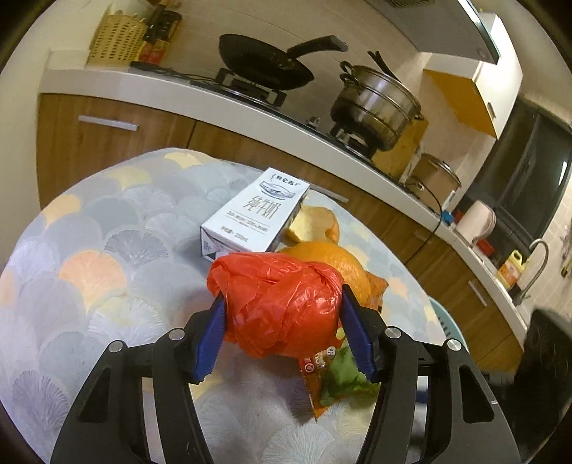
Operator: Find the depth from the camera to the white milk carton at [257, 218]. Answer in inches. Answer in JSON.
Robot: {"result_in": 7}
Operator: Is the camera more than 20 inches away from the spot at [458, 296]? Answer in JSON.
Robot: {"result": true}
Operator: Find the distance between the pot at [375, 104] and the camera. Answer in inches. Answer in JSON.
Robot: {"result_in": 22}
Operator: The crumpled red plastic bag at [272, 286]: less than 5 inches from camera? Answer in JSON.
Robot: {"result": true}
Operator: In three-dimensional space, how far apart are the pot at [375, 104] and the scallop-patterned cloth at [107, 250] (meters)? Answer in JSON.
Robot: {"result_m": 0.76}
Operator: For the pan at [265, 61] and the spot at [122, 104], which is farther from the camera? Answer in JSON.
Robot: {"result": "pan at [265, 61]"}
